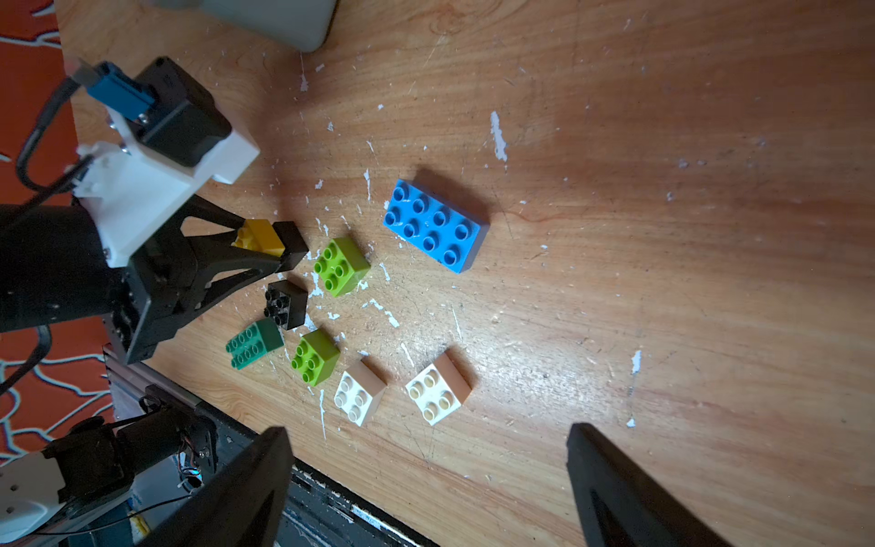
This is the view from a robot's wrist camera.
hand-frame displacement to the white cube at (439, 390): Right by 6 mm, down by 74 mm and forward by 88 mm.
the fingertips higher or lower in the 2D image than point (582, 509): Higher.
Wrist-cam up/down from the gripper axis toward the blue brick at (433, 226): Up.
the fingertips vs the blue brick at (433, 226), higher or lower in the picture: Lower.
